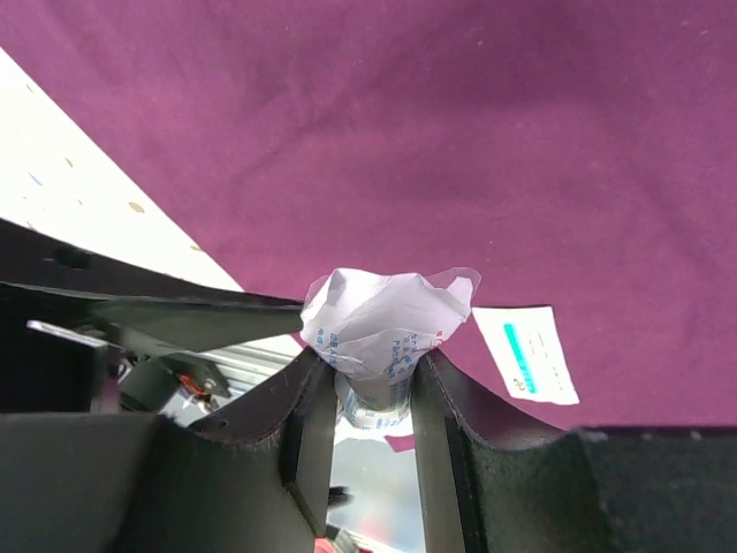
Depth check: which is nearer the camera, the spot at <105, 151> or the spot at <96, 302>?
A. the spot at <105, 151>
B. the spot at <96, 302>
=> B.
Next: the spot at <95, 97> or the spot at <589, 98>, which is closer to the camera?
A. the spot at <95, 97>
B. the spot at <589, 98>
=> B.
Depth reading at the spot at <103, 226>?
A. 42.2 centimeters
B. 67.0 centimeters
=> A.
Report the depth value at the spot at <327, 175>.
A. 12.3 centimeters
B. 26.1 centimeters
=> B.
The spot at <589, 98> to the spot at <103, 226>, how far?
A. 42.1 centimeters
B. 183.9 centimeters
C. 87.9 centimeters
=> A.
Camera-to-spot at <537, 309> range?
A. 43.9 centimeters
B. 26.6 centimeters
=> B.
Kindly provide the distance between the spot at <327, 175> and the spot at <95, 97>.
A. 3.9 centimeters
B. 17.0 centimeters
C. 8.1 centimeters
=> B.
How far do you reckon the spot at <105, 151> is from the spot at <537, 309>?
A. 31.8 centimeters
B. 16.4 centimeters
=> A.
